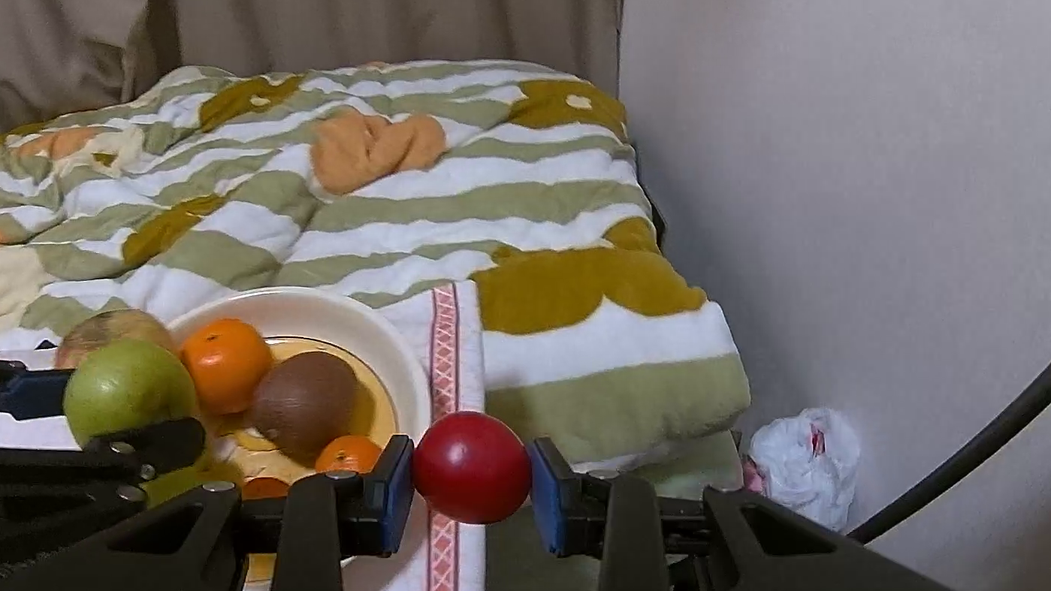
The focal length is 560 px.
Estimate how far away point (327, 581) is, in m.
0.07
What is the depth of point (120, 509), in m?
0.12
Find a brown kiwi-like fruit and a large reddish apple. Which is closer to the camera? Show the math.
Brown kiwi-like fruit: at (303, 405), depth: about 26.9 cm
Large reddish apple: at (469, 463), depth: about 12.8 cm
Comparison: 12.8 < 26.9
Closer to the camera: large reddish apple
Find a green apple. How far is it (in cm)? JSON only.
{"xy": [131, 381], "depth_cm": 16.9}
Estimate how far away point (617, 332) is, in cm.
46.6
